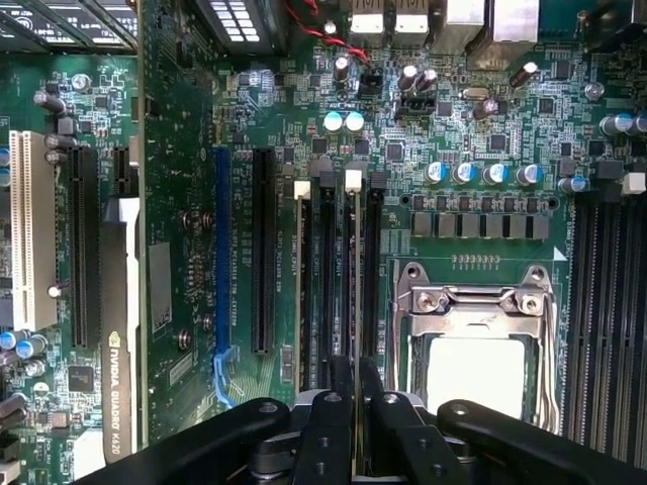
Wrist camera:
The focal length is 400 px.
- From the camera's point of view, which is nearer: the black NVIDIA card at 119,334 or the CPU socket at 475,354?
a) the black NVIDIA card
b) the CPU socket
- a)
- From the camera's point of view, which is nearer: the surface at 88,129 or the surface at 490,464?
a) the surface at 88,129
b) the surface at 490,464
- b)
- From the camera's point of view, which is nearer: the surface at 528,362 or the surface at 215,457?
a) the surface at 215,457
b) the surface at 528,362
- a)
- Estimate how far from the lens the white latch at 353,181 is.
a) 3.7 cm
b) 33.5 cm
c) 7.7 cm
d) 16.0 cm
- d)
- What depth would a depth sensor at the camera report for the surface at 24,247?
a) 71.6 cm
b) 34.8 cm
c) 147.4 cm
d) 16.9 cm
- d)
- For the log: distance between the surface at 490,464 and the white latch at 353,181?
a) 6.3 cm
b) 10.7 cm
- b)
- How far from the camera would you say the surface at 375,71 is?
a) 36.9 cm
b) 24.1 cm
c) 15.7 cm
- c)
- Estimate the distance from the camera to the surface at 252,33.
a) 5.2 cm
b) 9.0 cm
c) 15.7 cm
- c)
